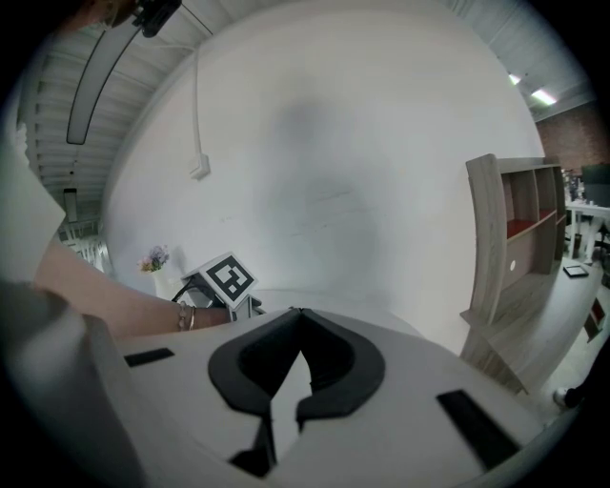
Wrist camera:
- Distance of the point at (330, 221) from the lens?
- 45.6 cm
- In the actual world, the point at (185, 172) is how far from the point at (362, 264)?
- 89.0 cm
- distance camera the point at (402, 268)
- 42.4 cm
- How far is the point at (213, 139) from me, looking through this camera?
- 49.7 cm
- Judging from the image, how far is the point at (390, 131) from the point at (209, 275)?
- 60.3 cm
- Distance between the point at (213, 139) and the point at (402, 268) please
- 91.2 cm
